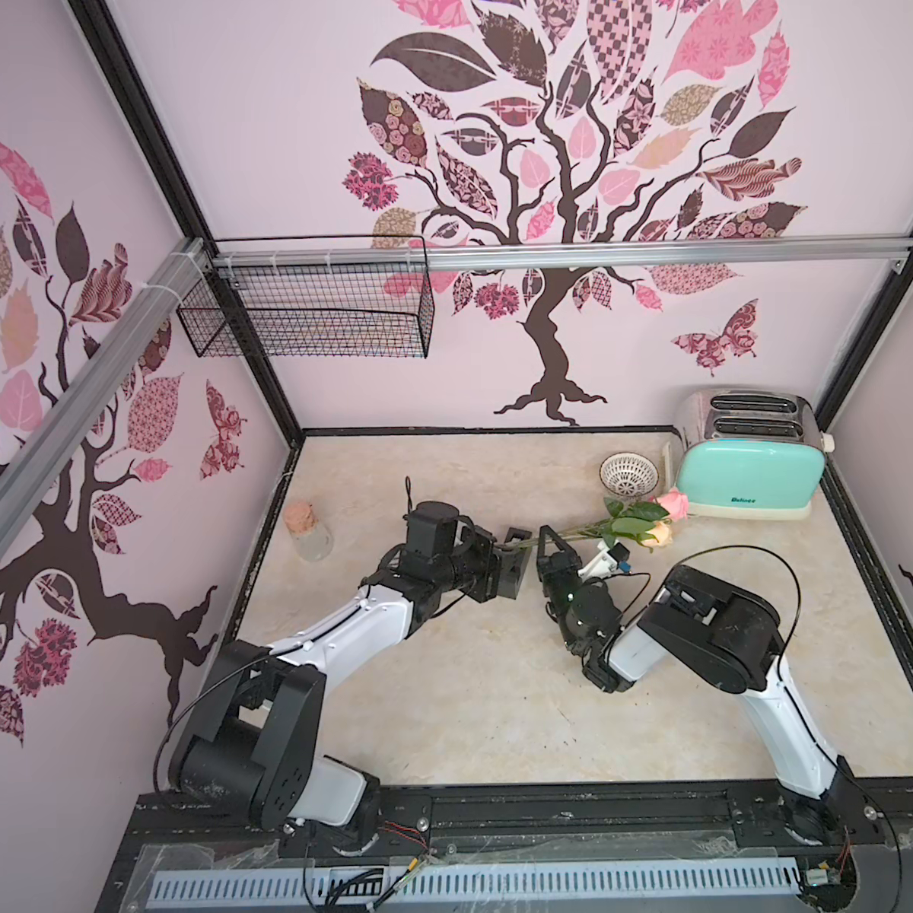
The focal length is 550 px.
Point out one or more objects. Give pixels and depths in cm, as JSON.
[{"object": "white patterned bowl", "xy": [628, 472], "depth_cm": 112.8}, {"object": "glass jar with cork", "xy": [313, 539], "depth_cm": 98.4}, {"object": "mint green toaster", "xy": [734, 468], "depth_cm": 101.6}]
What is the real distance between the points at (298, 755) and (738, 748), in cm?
64.5
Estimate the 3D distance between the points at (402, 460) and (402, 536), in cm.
51.8
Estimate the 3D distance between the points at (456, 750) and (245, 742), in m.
0.43
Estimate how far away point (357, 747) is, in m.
0.82
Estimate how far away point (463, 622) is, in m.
0.95
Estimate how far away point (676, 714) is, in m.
0.85
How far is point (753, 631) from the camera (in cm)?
56.9
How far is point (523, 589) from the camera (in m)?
0.99
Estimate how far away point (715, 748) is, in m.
0.82
